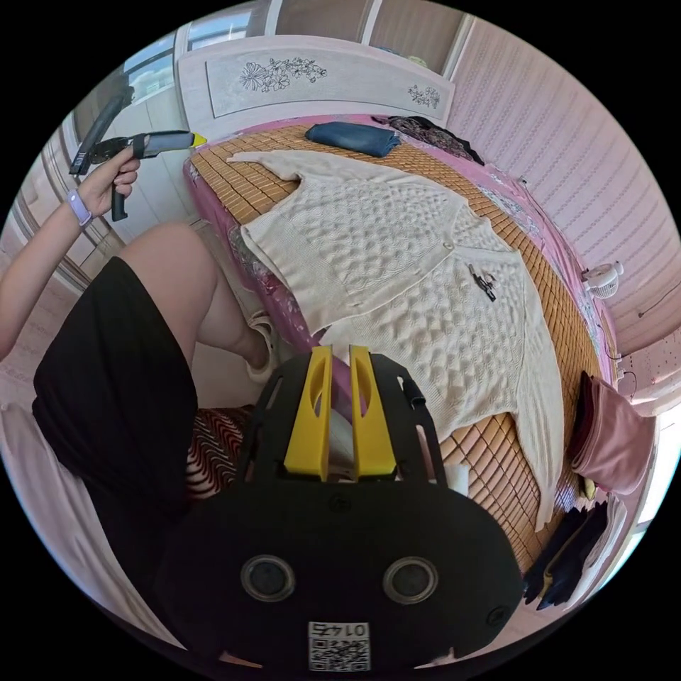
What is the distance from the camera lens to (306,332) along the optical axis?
28.0 cm

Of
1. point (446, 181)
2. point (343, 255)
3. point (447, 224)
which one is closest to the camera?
point (343, 255)

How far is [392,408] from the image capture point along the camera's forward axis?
7.7cm

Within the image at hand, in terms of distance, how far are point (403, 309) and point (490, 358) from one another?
0.166 m

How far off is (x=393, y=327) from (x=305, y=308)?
0.384ft

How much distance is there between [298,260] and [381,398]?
25.1cm

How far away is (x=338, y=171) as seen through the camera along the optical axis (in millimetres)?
363

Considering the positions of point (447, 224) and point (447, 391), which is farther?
point (447, 224)

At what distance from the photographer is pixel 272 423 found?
71 mm

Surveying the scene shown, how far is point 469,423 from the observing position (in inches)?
8.80

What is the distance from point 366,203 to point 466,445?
445mm

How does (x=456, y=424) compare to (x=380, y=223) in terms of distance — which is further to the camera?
(x=380, y=223)

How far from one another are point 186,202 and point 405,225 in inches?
48.04

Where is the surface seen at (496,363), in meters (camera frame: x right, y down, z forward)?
(0.250, 0.025, 0.261)

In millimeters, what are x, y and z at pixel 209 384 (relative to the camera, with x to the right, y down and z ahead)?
(-525, 149, 694)

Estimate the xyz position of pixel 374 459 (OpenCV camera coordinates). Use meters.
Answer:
(0.011, 0.037, 0.060)

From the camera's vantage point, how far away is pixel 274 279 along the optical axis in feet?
0.962

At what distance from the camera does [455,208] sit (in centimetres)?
39.2

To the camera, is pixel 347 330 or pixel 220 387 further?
pixel 220 387

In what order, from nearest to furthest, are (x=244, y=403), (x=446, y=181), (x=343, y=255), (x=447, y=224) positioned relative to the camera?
(x=343, y=255) → (x=447, y=224) → (x=446, y=181) → (x=244, y=403)

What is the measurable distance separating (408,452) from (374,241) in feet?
1.026

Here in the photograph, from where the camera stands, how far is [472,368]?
24.9 centimetres

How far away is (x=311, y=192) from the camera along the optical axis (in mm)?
312
